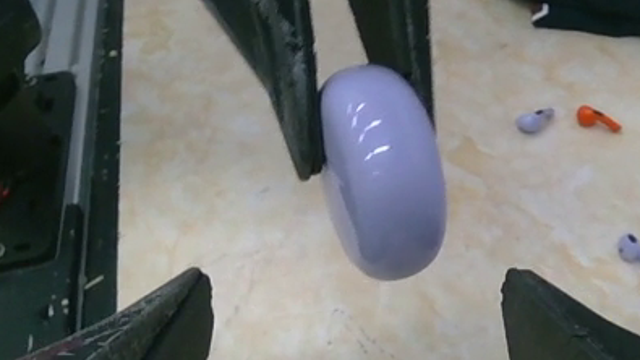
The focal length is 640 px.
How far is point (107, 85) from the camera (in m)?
0.534
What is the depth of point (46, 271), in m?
0.397
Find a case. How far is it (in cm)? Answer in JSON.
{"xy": [383, 193], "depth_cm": 12.5}
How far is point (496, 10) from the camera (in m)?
0.567
